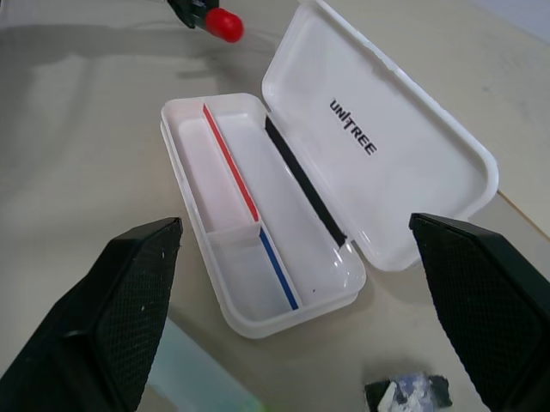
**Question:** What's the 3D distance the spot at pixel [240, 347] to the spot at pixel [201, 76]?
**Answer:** 278 millimeters

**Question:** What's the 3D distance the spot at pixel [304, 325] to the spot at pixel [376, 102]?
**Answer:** 144 millimeters

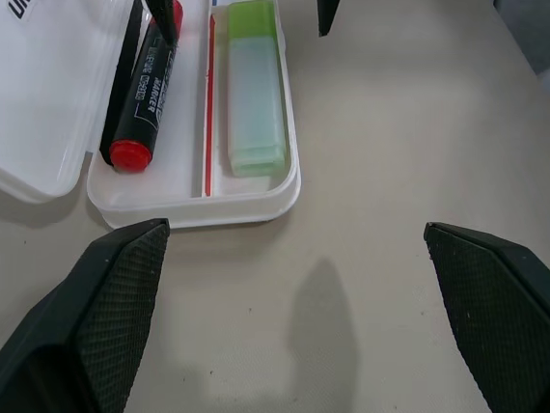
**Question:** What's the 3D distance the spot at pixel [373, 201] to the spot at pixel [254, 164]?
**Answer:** 54 millimeters

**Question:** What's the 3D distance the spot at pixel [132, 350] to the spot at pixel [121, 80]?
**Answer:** 151 millimeters

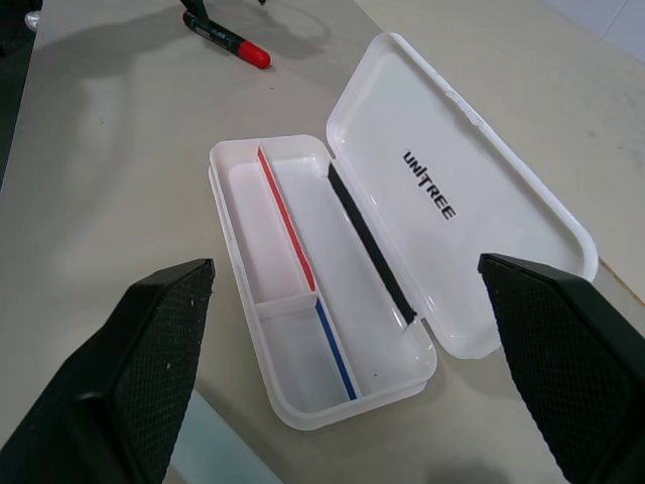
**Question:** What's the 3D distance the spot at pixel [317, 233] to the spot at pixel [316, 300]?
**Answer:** 56 millimeters

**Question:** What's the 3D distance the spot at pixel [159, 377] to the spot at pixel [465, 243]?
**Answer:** 180 millimeters

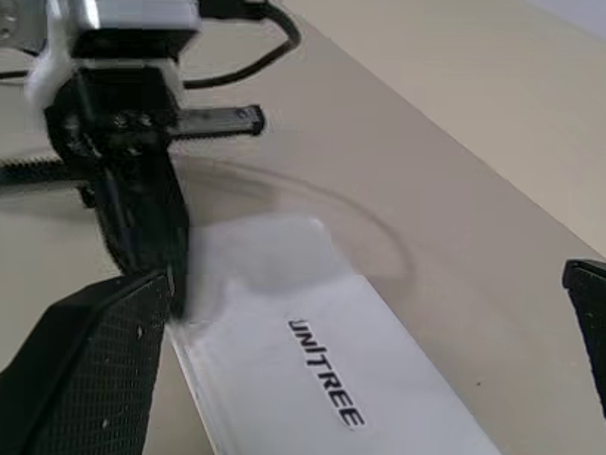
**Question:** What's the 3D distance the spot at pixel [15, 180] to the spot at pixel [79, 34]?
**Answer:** 73 millimeters

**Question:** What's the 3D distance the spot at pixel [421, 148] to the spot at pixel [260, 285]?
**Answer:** 211 millimeters

